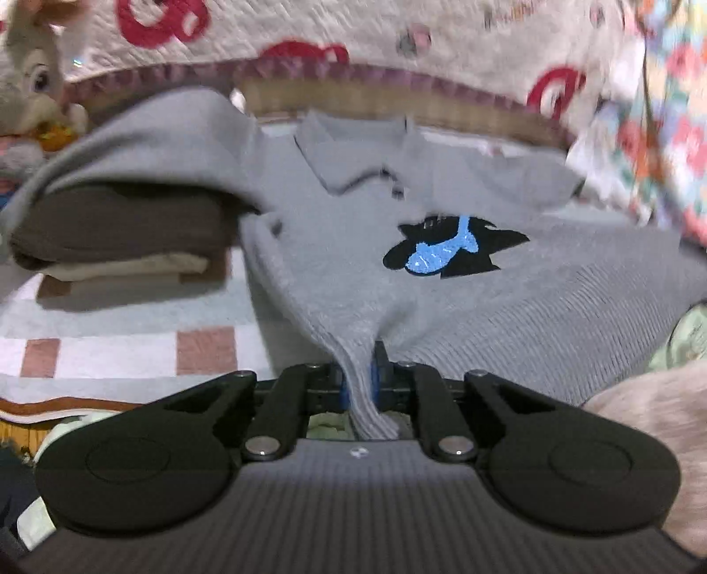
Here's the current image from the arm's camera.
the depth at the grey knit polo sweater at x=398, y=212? Somewhere near 472 mm.
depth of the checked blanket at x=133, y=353 Approximately 296 mm.
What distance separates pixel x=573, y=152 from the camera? 824 mm, roughly.
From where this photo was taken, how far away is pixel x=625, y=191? It's roughly 752 mm from the lens.
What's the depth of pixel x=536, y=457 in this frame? Estimated at 50 mm.
